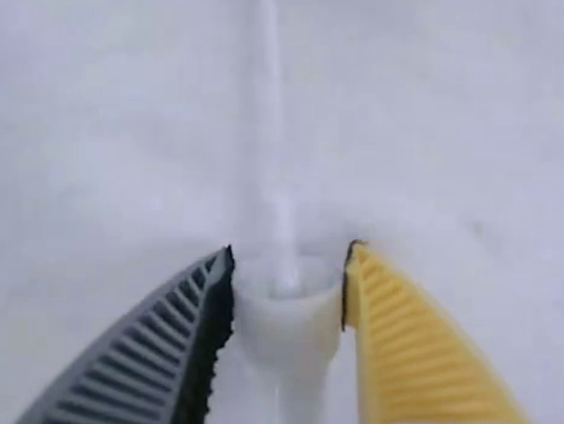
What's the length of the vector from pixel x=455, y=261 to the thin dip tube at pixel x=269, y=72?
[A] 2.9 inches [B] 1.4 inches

A

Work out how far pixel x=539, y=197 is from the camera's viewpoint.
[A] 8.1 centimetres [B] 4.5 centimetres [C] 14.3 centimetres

C

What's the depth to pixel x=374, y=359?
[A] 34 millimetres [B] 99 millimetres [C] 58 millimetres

B

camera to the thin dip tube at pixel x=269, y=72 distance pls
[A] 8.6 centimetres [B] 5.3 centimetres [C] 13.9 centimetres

C

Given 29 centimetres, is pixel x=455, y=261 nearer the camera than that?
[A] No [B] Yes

B

